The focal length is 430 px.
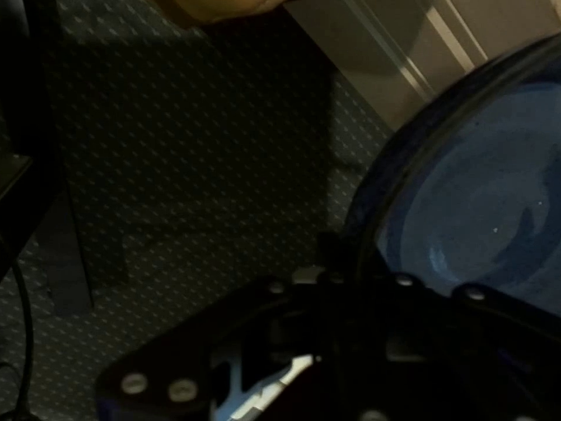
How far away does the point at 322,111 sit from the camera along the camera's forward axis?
924 millimetres

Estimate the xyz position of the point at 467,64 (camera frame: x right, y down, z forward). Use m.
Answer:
(0.171, -0.134, 0.396)

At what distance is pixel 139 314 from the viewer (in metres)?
0.994

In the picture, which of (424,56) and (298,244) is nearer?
(424,56)

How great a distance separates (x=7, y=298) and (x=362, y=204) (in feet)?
3.153

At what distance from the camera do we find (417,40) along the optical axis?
1.440 ft

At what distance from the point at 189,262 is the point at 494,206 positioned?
84.4cm

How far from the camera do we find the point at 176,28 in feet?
2.645

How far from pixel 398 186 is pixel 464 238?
8.5 centimetres

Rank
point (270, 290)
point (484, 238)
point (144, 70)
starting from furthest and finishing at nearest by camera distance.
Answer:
point (144, 70), point (484, 238), point (270, 290)

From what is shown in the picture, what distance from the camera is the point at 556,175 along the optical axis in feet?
0.661

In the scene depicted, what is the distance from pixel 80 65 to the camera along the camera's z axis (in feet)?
2.595

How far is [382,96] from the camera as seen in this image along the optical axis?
69.7 centimetres

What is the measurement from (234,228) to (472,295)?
2.863 ft

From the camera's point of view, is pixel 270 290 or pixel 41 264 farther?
pixel 41 264

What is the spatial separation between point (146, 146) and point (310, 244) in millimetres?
442

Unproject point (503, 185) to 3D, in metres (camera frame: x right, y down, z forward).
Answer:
(0.103, -0.011, 0.200)

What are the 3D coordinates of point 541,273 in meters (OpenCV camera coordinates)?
(0.137, 0.033, 0.228)

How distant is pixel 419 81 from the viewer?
0.522 meters

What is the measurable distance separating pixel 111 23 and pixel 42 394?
84.2 centimetres

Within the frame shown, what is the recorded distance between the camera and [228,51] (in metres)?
0.838

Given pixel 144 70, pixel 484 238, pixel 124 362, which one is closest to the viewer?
pixel 124 362

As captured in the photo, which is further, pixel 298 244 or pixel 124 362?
pixel 298 244
